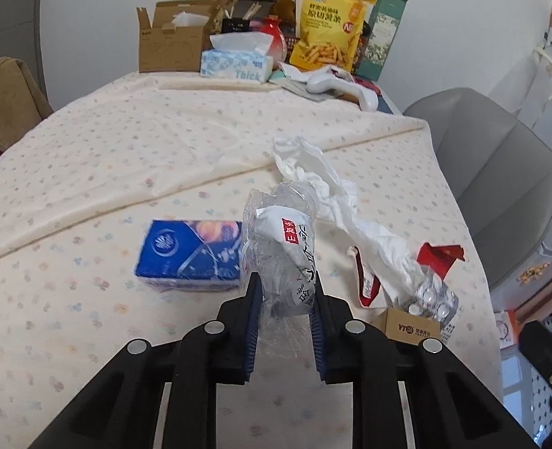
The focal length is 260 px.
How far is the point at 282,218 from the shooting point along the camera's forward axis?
11.2 cm

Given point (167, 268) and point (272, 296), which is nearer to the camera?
point (272, 296)

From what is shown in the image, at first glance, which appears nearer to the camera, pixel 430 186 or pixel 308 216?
pixel 308 216

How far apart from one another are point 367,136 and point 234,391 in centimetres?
37.6

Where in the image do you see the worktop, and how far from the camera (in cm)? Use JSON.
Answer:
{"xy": [74, 165], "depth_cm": 23.2}

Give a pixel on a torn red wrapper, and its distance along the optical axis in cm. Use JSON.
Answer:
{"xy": [441, 256], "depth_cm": 19.1}

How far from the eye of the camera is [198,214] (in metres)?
0.218

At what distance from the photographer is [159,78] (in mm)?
383

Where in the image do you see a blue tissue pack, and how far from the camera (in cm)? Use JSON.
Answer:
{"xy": [189, 254], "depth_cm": 16.5}

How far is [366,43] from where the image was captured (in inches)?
26.11

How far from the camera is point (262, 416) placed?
0.121 metres

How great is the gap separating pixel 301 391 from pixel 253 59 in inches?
20.68

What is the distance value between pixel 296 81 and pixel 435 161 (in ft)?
1.107

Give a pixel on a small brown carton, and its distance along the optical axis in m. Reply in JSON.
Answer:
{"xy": [403, 324], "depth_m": 0.141}

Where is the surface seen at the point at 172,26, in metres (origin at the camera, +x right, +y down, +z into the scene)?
(-0.232, -0.430, 0.404)

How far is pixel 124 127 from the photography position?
0.978 ft

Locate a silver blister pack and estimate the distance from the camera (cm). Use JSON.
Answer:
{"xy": [435, 300], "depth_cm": 15.0}

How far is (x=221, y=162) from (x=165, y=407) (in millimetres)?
219

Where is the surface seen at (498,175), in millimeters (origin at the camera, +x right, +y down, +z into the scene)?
(521, -109, 426)

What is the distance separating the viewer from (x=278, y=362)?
0.147 m

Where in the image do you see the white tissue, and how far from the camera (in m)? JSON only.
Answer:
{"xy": [324, 189], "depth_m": 0.234}

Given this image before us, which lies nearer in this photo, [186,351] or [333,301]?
[186,351]

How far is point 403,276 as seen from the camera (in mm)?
161
